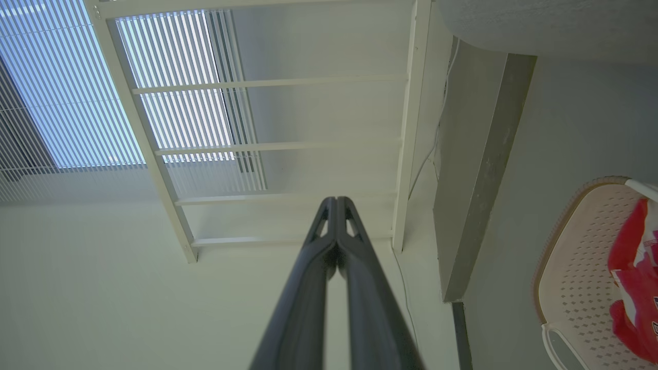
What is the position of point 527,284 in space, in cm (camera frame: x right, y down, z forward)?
(51.1, 26.4, 63.4)

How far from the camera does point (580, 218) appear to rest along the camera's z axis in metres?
0.362

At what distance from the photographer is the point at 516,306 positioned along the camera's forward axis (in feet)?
2.212

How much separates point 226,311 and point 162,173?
0.580m

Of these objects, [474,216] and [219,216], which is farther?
[219,216]

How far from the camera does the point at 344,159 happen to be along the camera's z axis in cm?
111.2

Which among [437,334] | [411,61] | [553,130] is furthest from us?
[437,334]

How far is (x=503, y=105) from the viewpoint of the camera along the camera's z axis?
2.065 ft

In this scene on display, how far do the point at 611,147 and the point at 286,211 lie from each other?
3.222ft

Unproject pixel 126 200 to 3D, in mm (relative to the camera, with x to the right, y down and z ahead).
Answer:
(-955, 83, 1141)

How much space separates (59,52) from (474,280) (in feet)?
5.858

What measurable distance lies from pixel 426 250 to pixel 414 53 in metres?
0.750

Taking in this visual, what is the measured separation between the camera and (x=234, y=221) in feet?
3.608

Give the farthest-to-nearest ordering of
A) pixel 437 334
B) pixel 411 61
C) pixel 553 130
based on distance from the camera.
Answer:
pixel 437 334 → pixel 411 61 → pixel 553 130

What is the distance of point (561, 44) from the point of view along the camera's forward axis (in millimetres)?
209

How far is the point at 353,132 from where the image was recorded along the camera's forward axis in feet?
3.487

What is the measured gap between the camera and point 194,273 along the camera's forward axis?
3.376 ft

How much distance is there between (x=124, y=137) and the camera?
1.083 meters

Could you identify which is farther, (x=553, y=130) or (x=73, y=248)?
(x=73, y=248)

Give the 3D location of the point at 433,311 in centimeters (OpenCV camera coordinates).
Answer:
(40.5, 50.4, 97.3)

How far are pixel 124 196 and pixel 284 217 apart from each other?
779mm

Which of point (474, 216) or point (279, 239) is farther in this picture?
point (279, 239)

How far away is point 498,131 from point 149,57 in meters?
1.075
